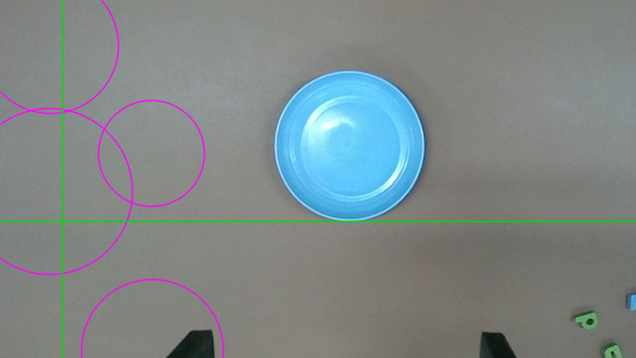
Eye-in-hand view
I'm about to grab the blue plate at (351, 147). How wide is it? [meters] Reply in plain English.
The blue plate at (351, 147) is approximately 0.201 m in width.
